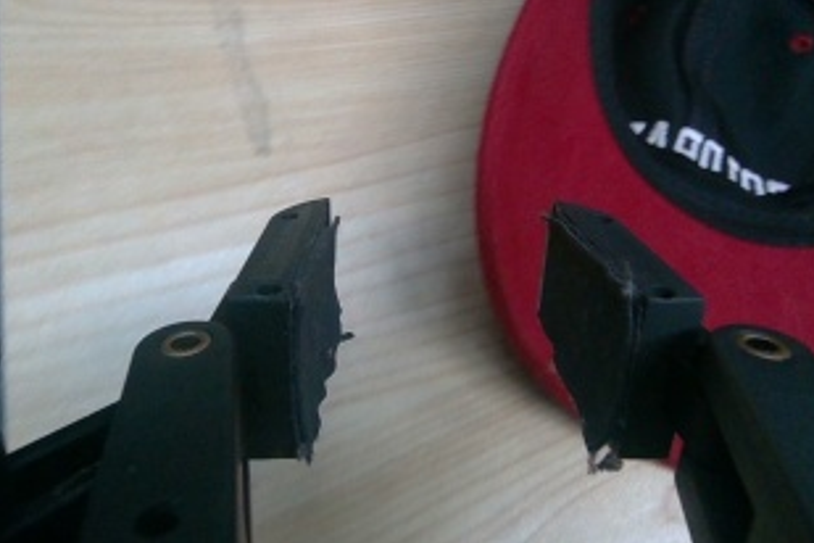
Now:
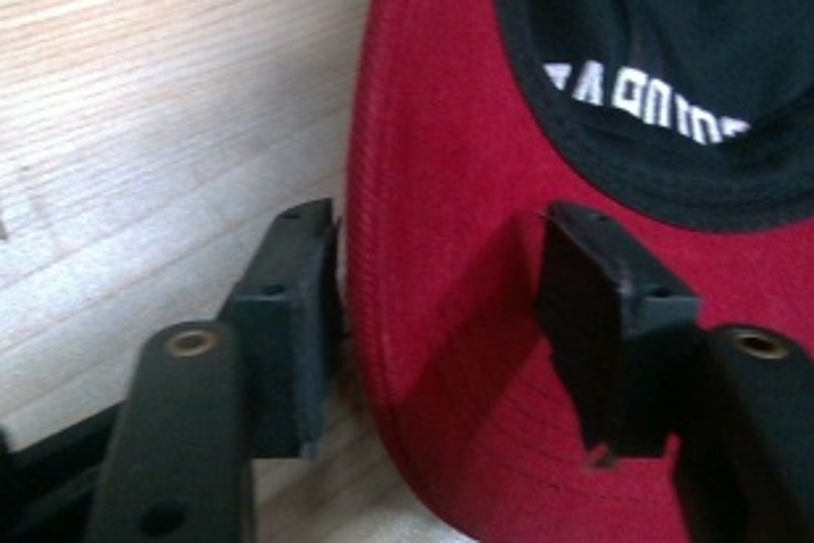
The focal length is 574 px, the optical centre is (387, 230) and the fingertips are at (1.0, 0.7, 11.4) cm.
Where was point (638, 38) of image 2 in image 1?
[698, 110]
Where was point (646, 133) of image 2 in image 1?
[699, 172]
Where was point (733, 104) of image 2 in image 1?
[778, 171]
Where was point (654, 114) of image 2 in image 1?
[707, 163]
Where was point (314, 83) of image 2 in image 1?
[463, 107]
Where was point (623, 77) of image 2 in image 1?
[683, 133]
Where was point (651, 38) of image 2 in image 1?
[709, 111]
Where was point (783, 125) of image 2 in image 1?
out of view
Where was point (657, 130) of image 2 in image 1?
[708, 173]
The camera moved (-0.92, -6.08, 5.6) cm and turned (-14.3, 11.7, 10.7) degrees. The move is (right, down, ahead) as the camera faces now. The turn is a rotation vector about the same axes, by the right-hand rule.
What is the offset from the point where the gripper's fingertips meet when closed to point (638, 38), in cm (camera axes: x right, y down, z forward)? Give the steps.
Same point in image 1: (698, 110)
Lens distortion: small
With the camera's turn undone = (698, 110) rotated by (14.3, -11.7, -10.7) degrees = (541, -81)
Parallax in y = -81 − 38 = -119 px
Pixels from centre = -81 − 230 = -311 px
Depth = (focal length × move down − pixels from centre × move ahead) / parallax = (574 × (-6.08) − (-311) × 5.6) / (-119) = (-3489.92 − (-1741.6)) / (-119) = -1748.32 / (-119) = 14.7 cm
Right of the camera = (x − centre x) × depth / focal length = (638 − 387) × 14.7 / 574 = 6.4 cm
Down from the camera = (y − centre y) × depth / focal length = (38 − 230) × 14.7 / 574 = -4.9 cm
Offset = (right, down, depth) − fingertips = (6.4, -4.9, 14.7) − (1.0, 0.7, 11.4) = (5.4, -5.6, 3.3) cm
Between the fingers? no
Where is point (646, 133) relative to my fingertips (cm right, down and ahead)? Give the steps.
Same point in image 1: (699, 172)
Lens distortion: small
With the camera's turn undone = (699, 172) rotated by (14.3, -11.7, -10.7) degrees = (547, -15)
Parallax in y = -15 − 133 = -148 px
Pixels from centre = -15 − 230 = -245 px
Depth = (focal length × move down − pixels from centre × move ahead) / parallax = (574 × (-6.08) − (-245) × 5.6) / (-148) = (-3489.92 − (-1372)) / (-148) = -2117.92 / (-148) = 14.3 cm
Right of the camera = (x − centre x) × depth / focal length = (646 − 387) × 14.3 / 574 = 6.5 cm
Down from the camera = (y − centre y) × depth / focal length = (133 − 230) × 14.3 / 574 = -2.4 cm
Offset = (right, down, depth) − fingertips = (6.5, -2.4, 14.3) − (1.0, 0.7, 11.4) = (5.5, -3.1, 2.9) cm
Between the fingers? no
